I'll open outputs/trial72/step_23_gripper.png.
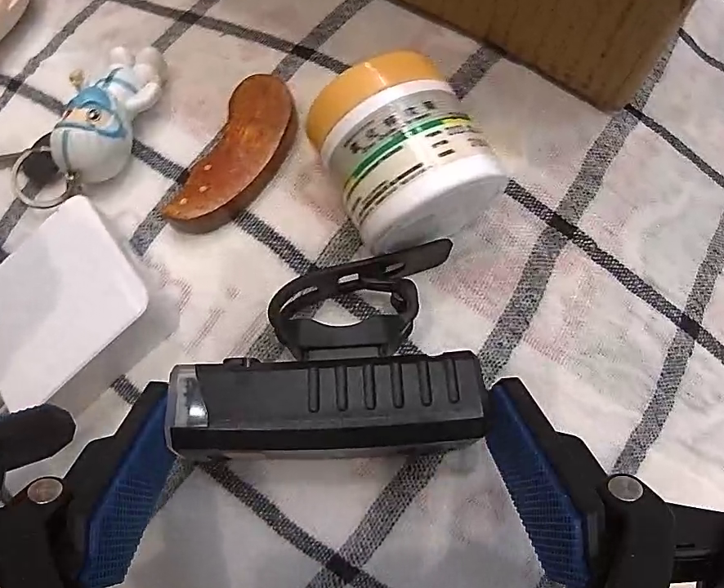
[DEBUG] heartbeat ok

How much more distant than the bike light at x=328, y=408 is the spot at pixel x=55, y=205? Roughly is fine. 4cm
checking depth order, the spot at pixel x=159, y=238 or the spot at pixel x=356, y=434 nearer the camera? the spot at pixel x=356, y=434
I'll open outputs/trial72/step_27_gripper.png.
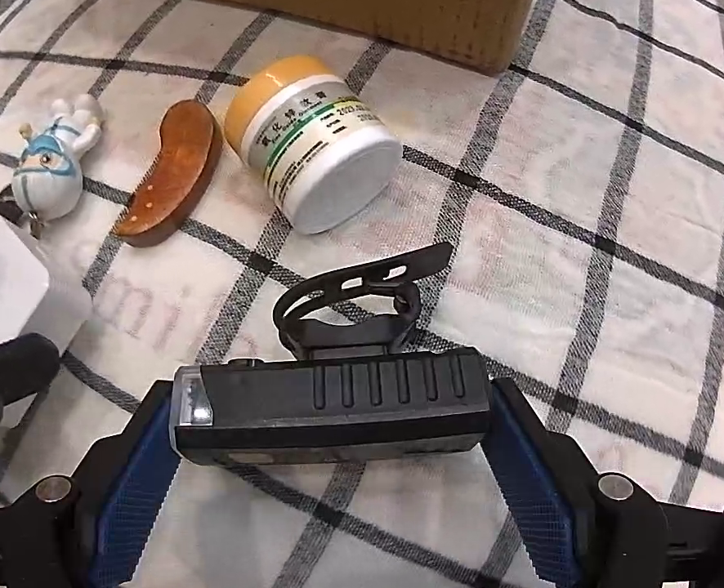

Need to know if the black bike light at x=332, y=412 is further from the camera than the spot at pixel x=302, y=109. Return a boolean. false
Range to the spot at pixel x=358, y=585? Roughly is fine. 13cm
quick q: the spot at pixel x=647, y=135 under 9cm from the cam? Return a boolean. false
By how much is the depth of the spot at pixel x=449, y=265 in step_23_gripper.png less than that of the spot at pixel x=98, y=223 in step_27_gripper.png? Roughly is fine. 2cm
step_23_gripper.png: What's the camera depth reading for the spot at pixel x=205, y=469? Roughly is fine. 13cm
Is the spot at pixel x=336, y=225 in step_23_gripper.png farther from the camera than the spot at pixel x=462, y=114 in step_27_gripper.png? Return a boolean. false
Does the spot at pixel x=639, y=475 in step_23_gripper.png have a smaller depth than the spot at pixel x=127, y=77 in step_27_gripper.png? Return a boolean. true
